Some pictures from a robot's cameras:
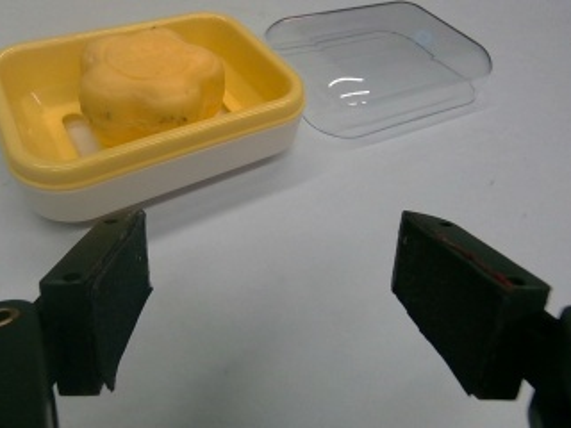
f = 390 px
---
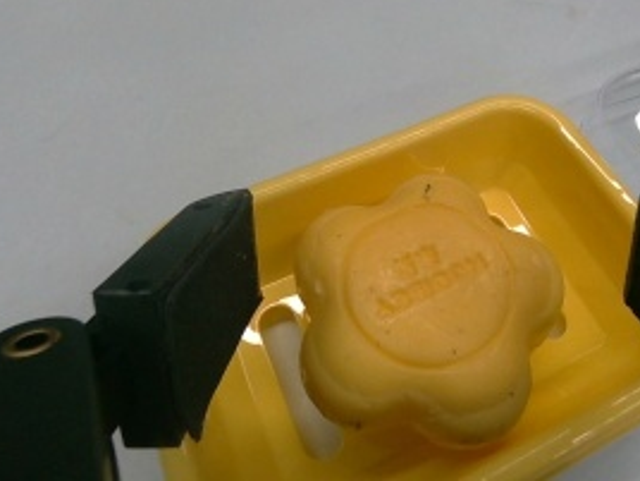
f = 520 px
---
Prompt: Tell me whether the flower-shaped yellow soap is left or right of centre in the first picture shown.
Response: Left

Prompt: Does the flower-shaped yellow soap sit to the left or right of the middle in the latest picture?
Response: Right

